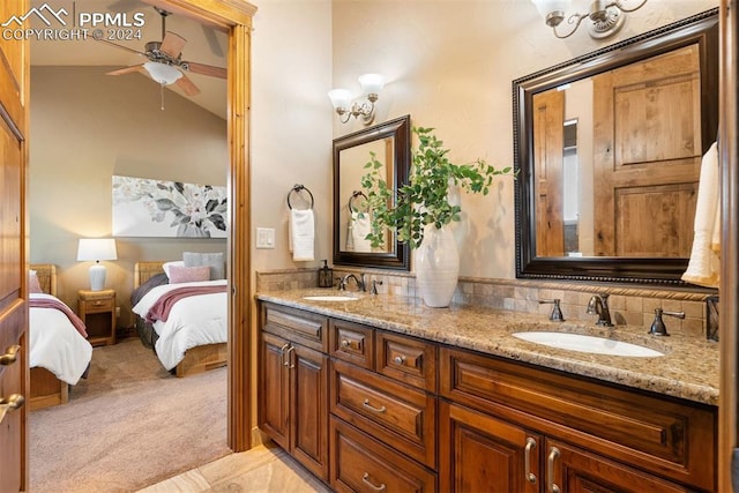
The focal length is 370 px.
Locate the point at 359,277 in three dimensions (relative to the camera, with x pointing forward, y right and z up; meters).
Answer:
(2.35, -0.06, -0.20)

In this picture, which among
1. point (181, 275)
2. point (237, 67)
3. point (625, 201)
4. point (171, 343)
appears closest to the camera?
point (625, 201)

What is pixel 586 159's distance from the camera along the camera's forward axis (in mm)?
1408

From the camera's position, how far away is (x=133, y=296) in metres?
4.75

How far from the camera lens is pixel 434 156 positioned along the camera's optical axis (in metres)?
1.67

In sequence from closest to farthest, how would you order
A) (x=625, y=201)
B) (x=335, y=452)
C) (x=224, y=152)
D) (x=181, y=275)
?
1. (x=625, y=201)
2. (x=335, y=452)
3. (x=181, y=275)
4. (x=224, y=152)

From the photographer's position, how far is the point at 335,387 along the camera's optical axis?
5.32 feet

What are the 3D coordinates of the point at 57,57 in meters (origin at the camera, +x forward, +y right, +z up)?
(4.17, -3.52, 2.14)

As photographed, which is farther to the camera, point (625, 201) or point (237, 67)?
point (237, 67)

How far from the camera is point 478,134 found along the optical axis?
178 cm

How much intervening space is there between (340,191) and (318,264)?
0.53 m

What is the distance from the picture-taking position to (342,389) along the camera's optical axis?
1589mm

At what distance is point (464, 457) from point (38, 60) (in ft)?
18.8

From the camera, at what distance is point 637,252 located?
4.26 feet

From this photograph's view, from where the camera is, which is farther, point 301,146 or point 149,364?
point 149,364

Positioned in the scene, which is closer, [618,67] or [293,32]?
[618,67]

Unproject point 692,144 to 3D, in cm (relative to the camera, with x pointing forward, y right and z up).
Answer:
(119, 103, 33)

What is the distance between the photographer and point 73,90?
4496 millimetres

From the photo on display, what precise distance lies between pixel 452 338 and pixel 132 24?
4190 mm

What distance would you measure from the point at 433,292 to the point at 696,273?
0.90m

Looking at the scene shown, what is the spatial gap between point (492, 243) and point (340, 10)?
1.93 m

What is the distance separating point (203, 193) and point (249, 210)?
12.3 ft

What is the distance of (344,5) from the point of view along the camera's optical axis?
2479 mm
